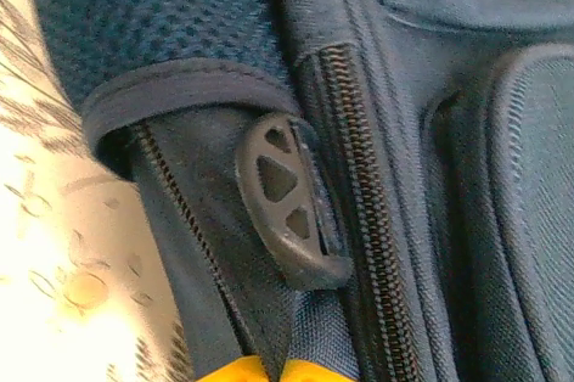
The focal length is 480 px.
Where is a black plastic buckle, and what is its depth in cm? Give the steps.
Pixel: (281, 181)
Edge pixels: (265, 117), (313, 289)
Apparent size = √((313 − 265)² + (289 − 117)²) = 179 px
Actual size ≈ 3.3 cm
Distance from the camera = focal length × actual size / apparent size = 480 × 3.3 / 179 = 8.8 cm
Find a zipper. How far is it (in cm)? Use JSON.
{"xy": [381, 309], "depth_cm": 9.9}
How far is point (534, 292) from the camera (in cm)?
12.0
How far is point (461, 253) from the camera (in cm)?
13.2
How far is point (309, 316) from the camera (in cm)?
9.8
